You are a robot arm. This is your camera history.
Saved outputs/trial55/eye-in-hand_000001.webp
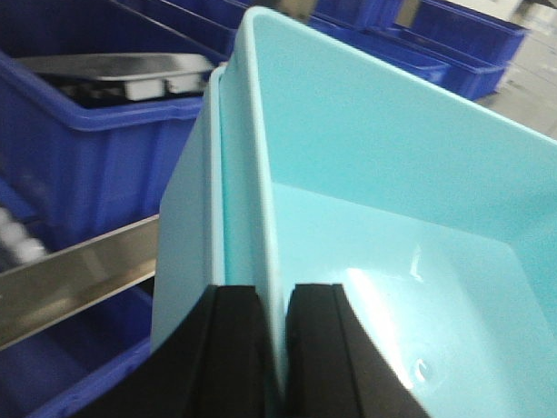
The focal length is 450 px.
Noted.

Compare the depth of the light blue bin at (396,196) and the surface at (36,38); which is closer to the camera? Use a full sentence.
Of the light blue bin at (396,196) and the surface at (36,38), the lower depth value goes to the light blue bin at (396,196).
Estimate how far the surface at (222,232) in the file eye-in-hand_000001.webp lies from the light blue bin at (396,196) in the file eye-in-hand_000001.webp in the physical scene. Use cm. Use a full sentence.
distance from the light blue bin at (396,196) in the file eye-in-hand_000001.webp to the surface at (222,232) in the file eye-in-hand_000001.webp is roughly 19 centimeters
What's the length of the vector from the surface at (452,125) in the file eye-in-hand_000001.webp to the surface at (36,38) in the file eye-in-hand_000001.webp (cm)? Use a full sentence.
Measured point to point, the surface at (452,125) in the file eye-in-hand_000001.webp and the surface at (36,38) in the file eye-in-hand_000001.webp are 76 centimeters apart.
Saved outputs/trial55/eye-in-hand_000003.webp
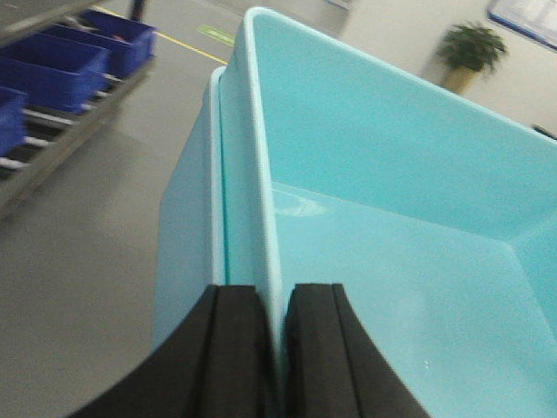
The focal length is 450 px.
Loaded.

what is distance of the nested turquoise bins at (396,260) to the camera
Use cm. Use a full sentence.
Looking through the camera, the nested turquoise bins at (396,260) is about 30 centimeters away.
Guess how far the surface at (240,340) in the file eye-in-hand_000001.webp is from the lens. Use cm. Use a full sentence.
Along the camera's viewing axis, the surface at (240,340) in the file eye-in-hand_000001.webp is 9 centimeters out.
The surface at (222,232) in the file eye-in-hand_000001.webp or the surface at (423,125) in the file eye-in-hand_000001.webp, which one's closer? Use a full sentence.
Comparing the surface at (423,125) in the file eye-in-hand_000001.webp and the surface at (222,232) in the file eye-in-hand_000001.webp, the smaller distance from the camera belongs to the surface at (222,232) in the file eye-in-hand_000001.webp.
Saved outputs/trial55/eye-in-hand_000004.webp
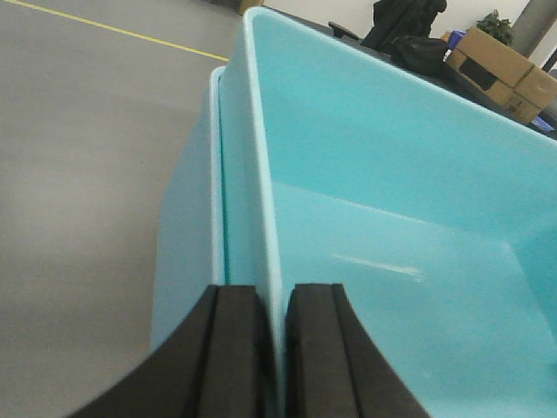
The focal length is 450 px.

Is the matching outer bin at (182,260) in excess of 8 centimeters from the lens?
Yes
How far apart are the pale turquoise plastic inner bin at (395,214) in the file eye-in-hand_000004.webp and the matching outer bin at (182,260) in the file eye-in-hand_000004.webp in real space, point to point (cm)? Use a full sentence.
The matching outer bin at (182,260) in the file eye-in-hand_000004.webp lies at a distance from the pale turquoise plastic inner bin at (395,214) in the file eye-in-hand_000004.webp of about 19 centimeters.
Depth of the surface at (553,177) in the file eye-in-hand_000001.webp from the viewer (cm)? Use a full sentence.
The surface at (553,177) in the file eye-in-hand_000001.webp is at a depth of 32 centimeters.
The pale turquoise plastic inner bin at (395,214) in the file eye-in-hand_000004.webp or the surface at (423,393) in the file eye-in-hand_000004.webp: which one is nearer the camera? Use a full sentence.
For the pale turquoise plastic inner bin at (395,214) in the file eye-in-hand_000004.webp versus the surface at (423,393) in the file eye-in-hand_000004.webp, closer to the camera is the surface at (423,393) in the file eye-in-hand_000004.webp.
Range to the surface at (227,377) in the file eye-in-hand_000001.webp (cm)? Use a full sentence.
The distance between the lens and the surface at (227,377) in the file eye-in-hand_000001.webp is 8 centimeters.
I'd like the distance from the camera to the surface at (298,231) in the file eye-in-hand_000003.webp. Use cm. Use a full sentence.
The surface at (298,231) in the file eye-in-hand_000003.webp sits 27 centimeters from the camera.
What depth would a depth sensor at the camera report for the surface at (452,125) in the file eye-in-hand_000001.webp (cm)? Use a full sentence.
The surface at (452,125) in the file eye-in-hand_000001.webp appears at a camera distance of 27 centimeters.
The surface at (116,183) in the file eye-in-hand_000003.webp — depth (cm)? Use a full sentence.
The z-distance from the camera to the surface at (116,183) in the file eye-in-hand_000003.webp is 174 centimeters.
